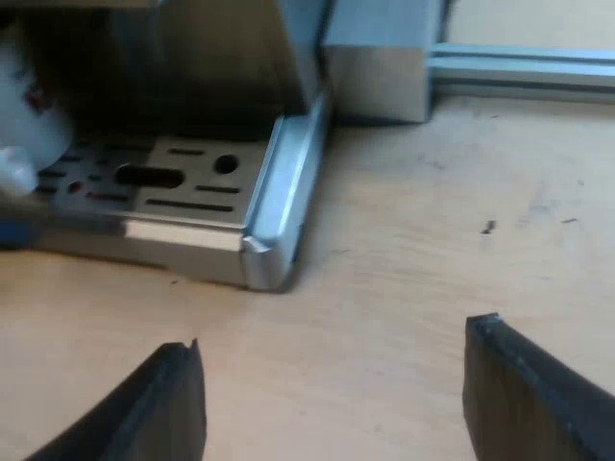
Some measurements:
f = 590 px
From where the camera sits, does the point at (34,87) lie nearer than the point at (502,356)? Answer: No
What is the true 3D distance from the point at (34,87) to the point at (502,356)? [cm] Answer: 41.0 cm
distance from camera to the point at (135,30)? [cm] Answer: 40.8 cm
